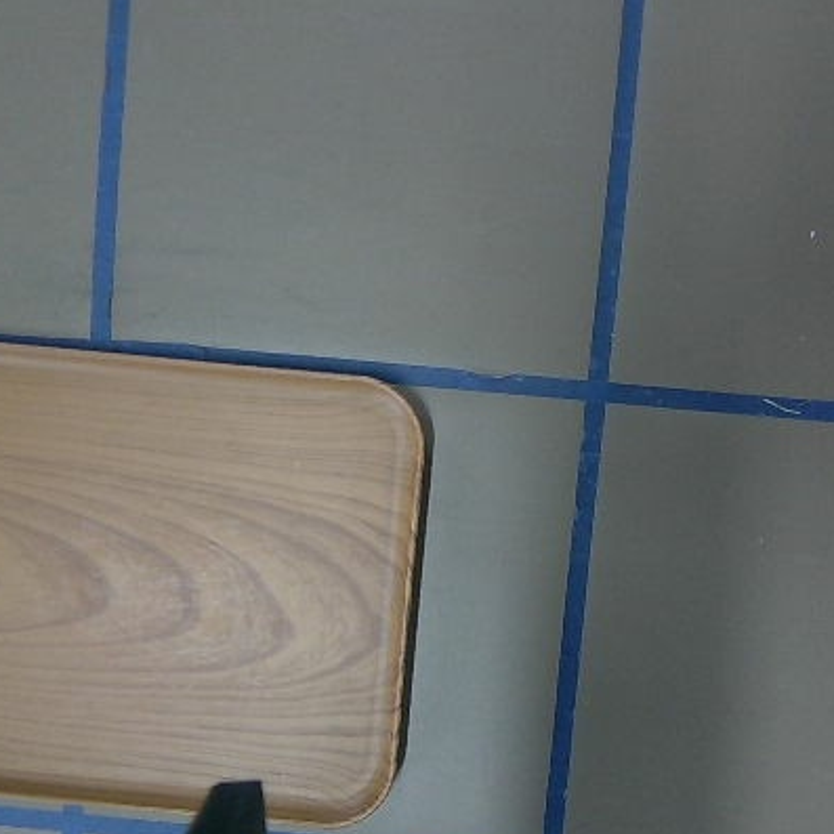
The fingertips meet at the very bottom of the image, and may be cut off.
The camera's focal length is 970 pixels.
Measured from the fingertips, the wooden tray seen at x=103, y=576 is 15.0 in away.
